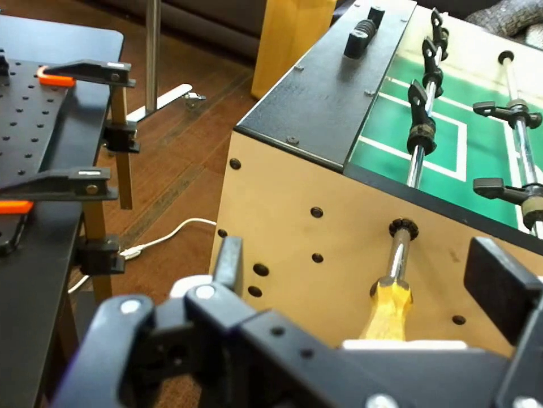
In camera coordinates, the spot at (106, 349) has a depth of 3.6 inches.
The distance between the lens and the tan side panel located at (284, 186) is 17.3 inches.
The depth of the spot at (67, 139) is 17.9 inches.
